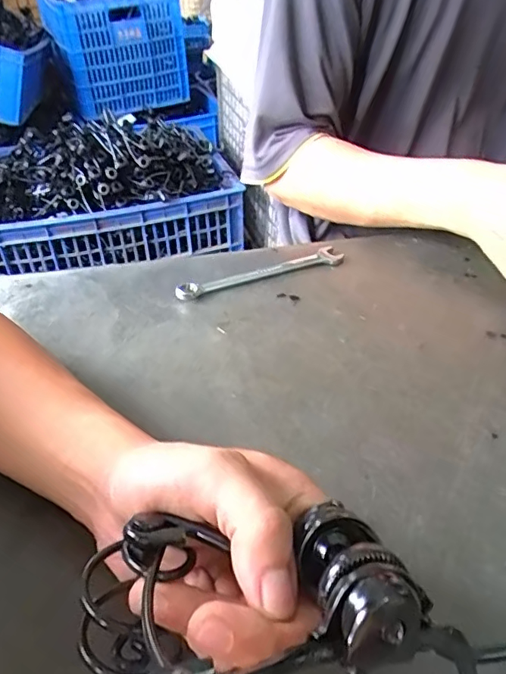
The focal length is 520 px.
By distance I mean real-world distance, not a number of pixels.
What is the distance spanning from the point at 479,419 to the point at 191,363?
0.208m

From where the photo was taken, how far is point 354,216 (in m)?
0.541

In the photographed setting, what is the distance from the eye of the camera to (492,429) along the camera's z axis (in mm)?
343

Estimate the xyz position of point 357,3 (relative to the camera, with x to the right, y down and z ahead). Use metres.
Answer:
(0.103, -0.328, 0.511)

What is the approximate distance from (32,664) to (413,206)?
44.6cm

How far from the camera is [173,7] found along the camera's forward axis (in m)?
1.871

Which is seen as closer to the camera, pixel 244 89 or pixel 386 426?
pixel 386 426

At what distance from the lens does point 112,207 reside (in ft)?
4.424

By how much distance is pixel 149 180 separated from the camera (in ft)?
4.488

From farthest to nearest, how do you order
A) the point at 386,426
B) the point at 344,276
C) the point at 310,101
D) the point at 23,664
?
the point at 310,101 > the point at 344,276 > the point at 386,426 > the point at 23,664

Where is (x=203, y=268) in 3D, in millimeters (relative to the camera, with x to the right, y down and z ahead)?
(-47, -65, 493)

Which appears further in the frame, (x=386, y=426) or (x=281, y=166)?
(x=281, y=166)

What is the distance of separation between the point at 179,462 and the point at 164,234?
1.224 metres

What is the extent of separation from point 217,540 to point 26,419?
0.454ft

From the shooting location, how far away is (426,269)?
50.5 cm

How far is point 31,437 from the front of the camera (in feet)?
0.910

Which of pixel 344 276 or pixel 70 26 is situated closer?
pixel 344 276

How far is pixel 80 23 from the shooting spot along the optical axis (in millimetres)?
1742

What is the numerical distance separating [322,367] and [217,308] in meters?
0.113

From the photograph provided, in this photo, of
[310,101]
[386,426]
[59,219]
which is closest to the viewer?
[386,426]

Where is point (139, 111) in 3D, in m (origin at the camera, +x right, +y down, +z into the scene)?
(-0.420, -0.836, 1.926)

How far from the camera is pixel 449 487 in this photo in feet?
1.014

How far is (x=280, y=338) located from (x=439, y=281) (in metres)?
0.177
